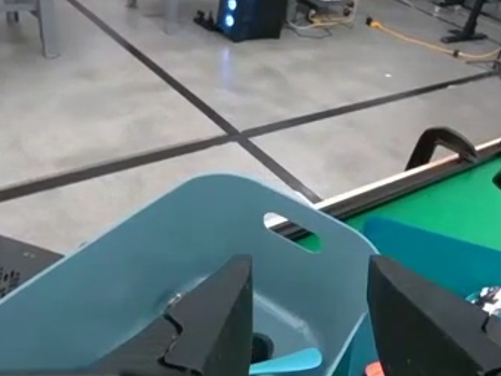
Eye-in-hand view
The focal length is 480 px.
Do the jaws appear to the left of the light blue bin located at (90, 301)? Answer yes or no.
No
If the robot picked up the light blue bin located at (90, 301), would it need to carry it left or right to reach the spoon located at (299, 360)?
Right
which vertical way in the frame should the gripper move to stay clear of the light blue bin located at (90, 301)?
Up
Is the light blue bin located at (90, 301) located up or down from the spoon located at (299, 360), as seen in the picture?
Up
